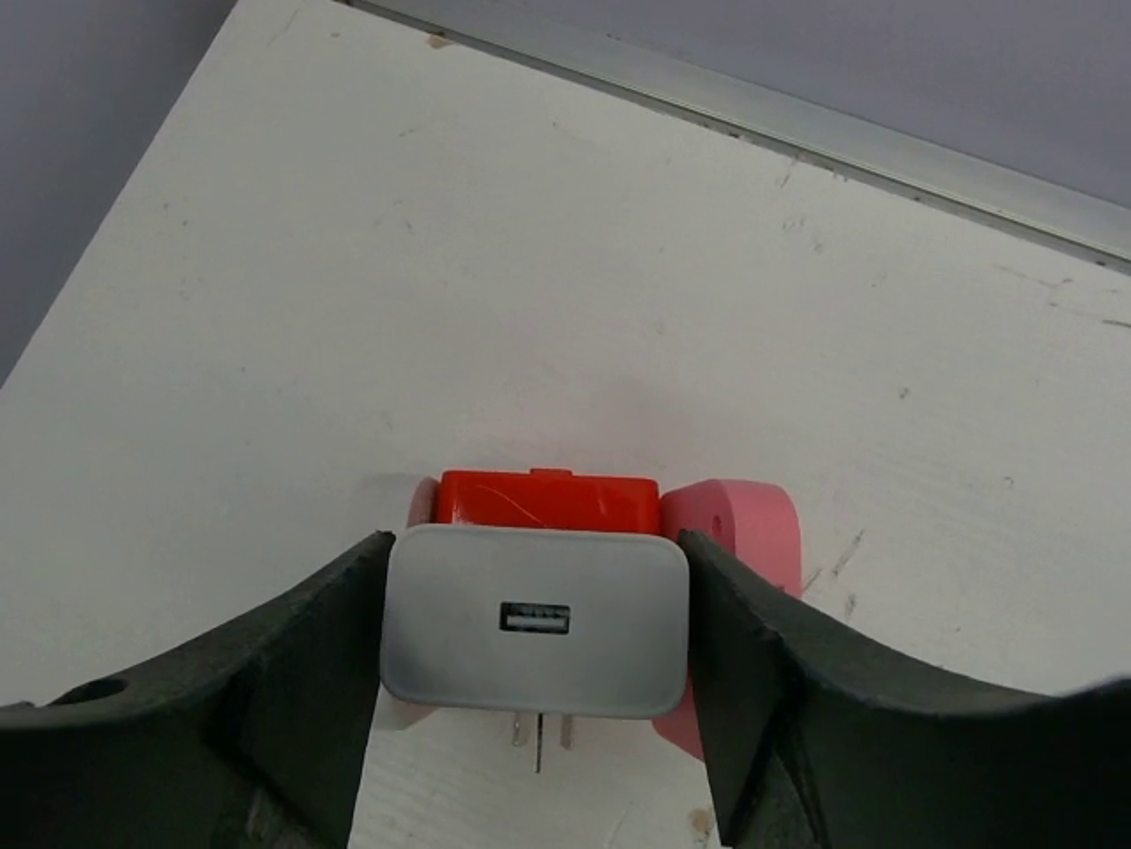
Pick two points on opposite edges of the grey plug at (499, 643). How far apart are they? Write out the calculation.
Physical size ≈ 5.1 cm
Edge pixels: (381, 637), (687, 654)
Apparent size = sqrt((687 - 381)^2 + (654 - 637)^2) = 306 px
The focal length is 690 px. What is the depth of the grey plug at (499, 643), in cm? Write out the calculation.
Depth = focal length * physical size / apparent size = 690 * 5.1 / 306 = 11.5 cm
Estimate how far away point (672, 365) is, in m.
0.249
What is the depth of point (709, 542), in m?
0.136
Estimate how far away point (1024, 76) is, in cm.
24.0
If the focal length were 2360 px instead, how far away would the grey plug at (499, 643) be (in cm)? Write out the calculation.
Depth = focal length * physical size / apparent size = 2360 * 5.1 / 306 = 39.3 cm
